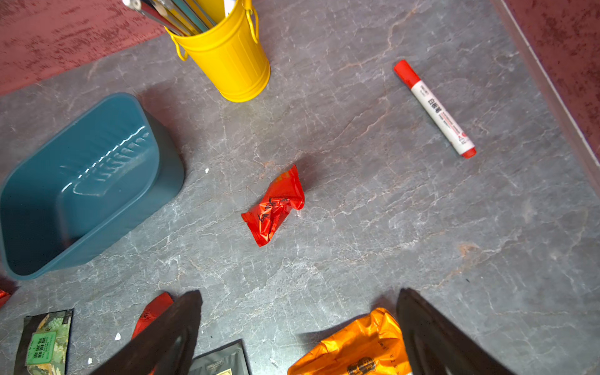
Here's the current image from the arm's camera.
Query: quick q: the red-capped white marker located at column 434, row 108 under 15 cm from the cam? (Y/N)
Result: N
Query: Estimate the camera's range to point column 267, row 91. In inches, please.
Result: 13.0 in
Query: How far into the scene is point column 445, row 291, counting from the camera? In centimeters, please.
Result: 23.0 cm
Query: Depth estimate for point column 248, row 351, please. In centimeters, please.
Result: 25.3 cm
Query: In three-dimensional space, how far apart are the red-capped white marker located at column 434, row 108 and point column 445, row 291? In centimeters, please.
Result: 19.9 cm
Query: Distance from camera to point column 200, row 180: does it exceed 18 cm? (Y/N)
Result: Y
